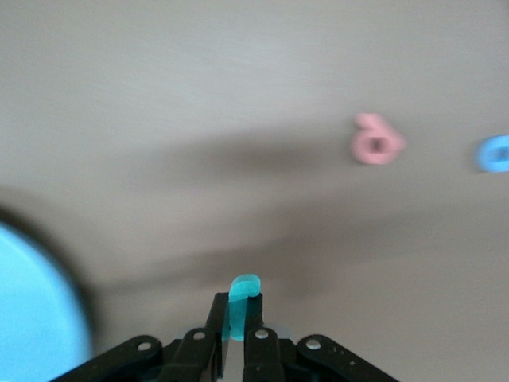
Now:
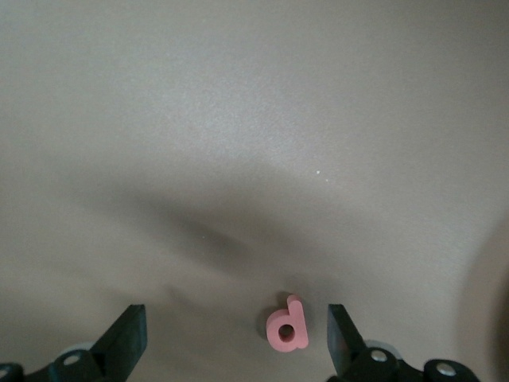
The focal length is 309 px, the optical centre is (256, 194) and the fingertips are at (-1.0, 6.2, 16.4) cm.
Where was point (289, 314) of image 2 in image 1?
[372, 127]
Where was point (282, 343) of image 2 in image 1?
[379, 155]
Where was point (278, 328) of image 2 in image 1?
[369, 145]
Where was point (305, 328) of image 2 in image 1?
[393, 132]
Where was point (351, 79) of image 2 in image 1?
out of view
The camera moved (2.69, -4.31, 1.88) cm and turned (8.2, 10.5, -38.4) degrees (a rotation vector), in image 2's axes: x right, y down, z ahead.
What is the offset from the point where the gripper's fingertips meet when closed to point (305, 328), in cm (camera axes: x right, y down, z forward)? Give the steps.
Same point in image 1: (393, 132)
Lens distortion: small
With the camera's turn undone = (393, 132) rotated by (-8.2, -10.5, 38.4) degrees = (328, 251)
Parallax in y = 251 - 328 = -77 px
Pixels from centre = 251 - 194 = 57 px
Depth = (focal length * move down - pixels from centre * move ahead) / parallax = (309 * (-4.31) - 57 * 1.88) / (-77) = (-1331.79 - 107.16) / (-77) = -1438.95 / (-77) = 18.7 cm
Right of the camera = (x - centre x) * depth / focal length = (305 - 256) * 18.7 / 309 = 3.0 cm
Down from the camera = (y - centre y) * depth / focal length = (328 - 194) * 18.7 / 309 = 8.1 cm
From the fingertips = (right, down, depth) - fingertips = (3.0, 8.1, 18.7) - (-1.0, 6.2, 16.4) = (4.0, 1.9, 2.3) cm
Between the fingers? no
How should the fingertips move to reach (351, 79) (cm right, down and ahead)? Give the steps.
Same point in image 1: out of view, so can't triangulate
Estimated depth: about 18.1 cm
Right of the camera = (x - centre x) * depth / focal length = (351 - 256) * 18.1 / 309 = 5.6 cm
Down from the camera = (y - centre y) * depth / focal length = (79 - 194) * 18.1 / 309 = -6.7 cm
From the fingertips = (right, down, depth) - fingertips = (5.6, -6.7, 18.1) - (-1.0, 6.2, 16.4) = (6.6, -12.9, 1.7) cm
Between the fingers? no
